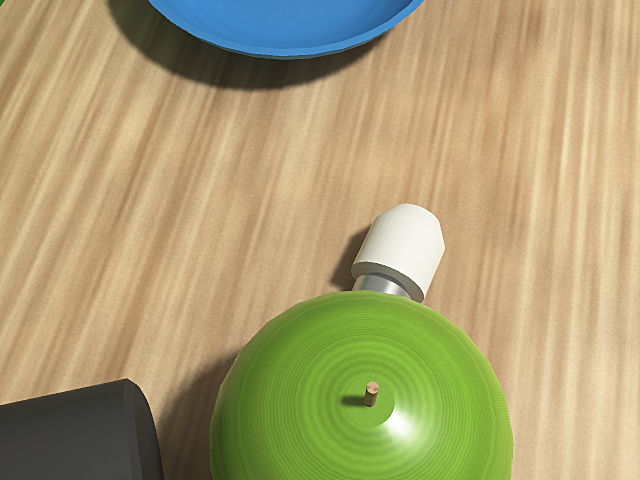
depth reading for the plug near x=400, y=253 (inches) ... 9.5
the point at x=414, y=260 depth estimate (inches) ... 9.5
the point at x=194, y=461 z-depth (inches) ... 9.3
distance from camera to the point at x=118, y=466 (inches) ... 7.5
the point at x=541, y=226 camera range (inches) ... 10.7
the point at x=76, y=451-to-point at x=494, y=27 depth gap (inches) ... 4.7
the point at x=381, y=440 z-depth (inches) ... 6.7
